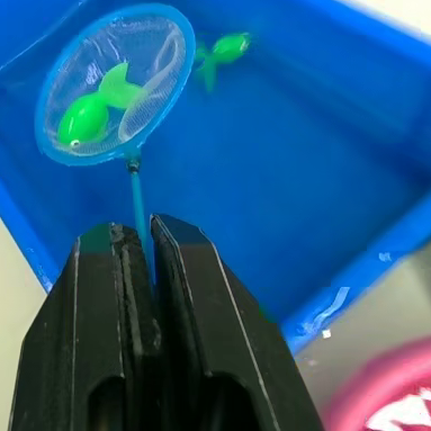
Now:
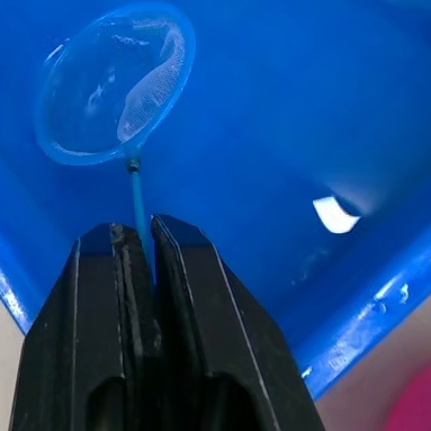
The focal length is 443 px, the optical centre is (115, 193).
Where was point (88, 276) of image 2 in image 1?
on the gripper
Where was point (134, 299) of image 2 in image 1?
on the gripper
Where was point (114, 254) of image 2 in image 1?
on the gripper
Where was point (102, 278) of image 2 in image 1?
on the gripper
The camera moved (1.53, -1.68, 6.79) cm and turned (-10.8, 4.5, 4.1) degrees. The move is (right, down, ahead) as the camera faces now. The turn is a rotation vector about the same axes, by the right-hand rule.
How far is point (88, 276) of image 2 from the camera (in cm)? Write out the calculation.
In image 1: it moves with the camera, so can't triangulate
Depth by eye ≈ 6.8 cm
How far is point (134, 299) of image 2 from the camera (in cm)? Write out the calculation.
In image 1: it moves with the camera, so can't triangulate
Depth by eye ≈ 6.8 cm
